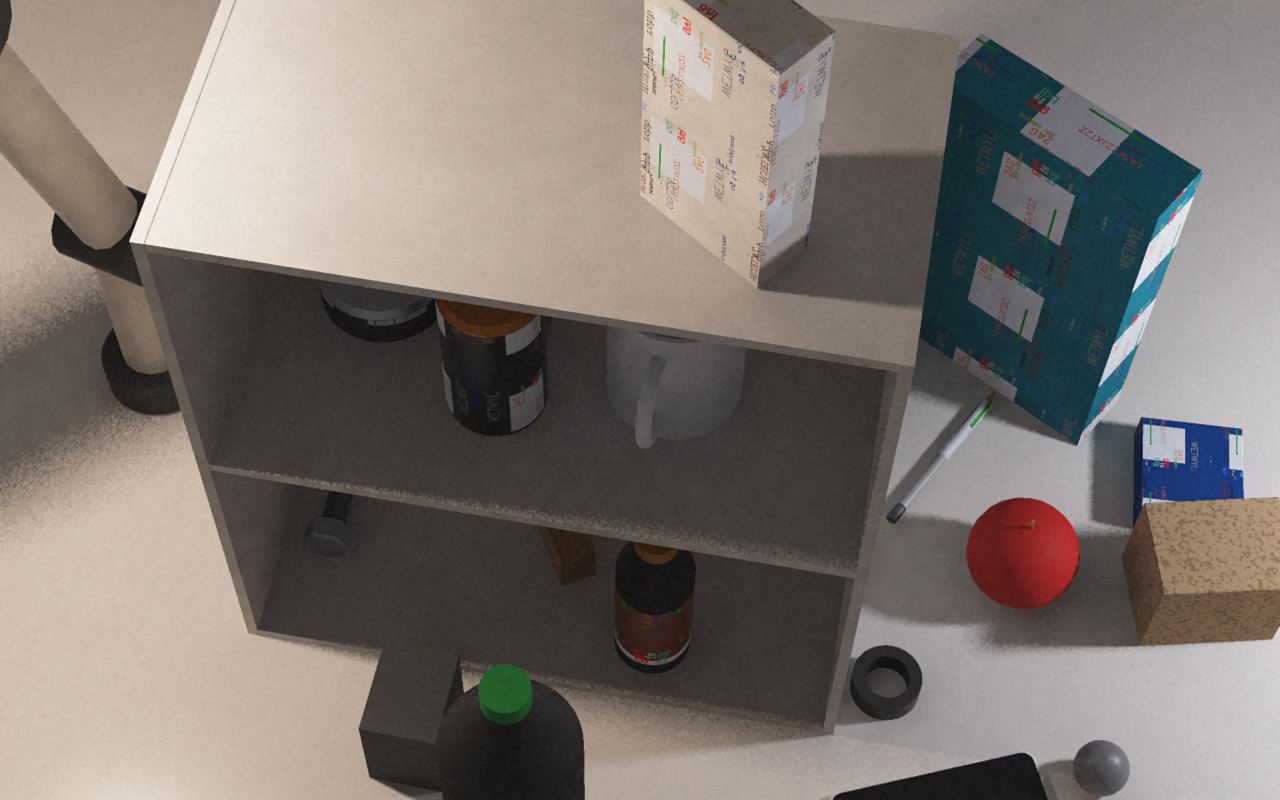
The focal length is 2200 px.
**Would you say the block near (x=408, y=713) or the spot at pixel (x=829, y=150) is farther from the camera?**
The block near (x=408, y=713) lies farther out.

**Say the depth of the bottle near (x=653, y=606). Give it in centimetres. No need to be exact.**
About 149 cm from the camera.

**Determine the distance from the block near (x=408, y=713) to the pen near (x=940, y=459). Give it in centimetres. No need to be exact.**
Around 46 cm.

**Please tell me the depth of the box near (x=1047, y=239) as seen from the camera. Give it in centimetres. No need to be exact.**
It's roughly 155 cm from the lens.

**i need the depth for the pen near (x=940, y=459)
Give it in centimetres. No need to be exact.**
The pen near (x=940, y=459) sits about 167 cm away.

**Estimate how far from the lens the spot at pixel (x=770, y=670) is. Give it in centimetres. No need to be exact.**
Around 158 cm.

**How far does the spot at pixel (x=740, y=591) lie from the point of view of this shot in centimetres? No need to be exact.**
It's about 161 cm away.

